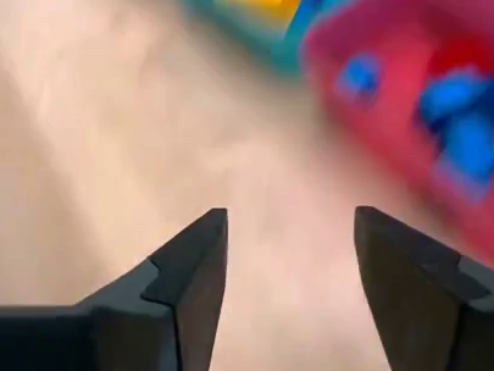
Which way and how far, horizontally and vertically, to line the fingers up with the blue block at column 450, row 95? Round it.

11 centimeters to the right, then 0 centimeters up

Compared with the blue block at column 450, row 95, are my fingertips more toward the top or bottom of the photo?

bottom

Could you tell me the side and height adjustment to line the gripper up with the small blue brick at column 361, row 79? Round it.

6 centimeters to the right, then 1 centimeter up

